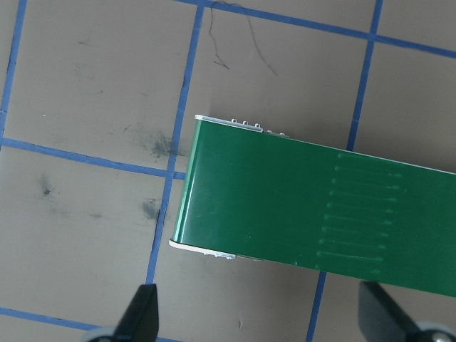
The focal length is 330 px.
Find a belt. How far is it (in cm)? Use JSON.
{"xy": [306, 200], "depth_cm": 39.7}
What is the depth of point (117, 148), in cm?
45.9
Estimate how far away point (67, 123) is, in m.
0.46
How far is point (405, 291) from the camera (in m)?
0.47
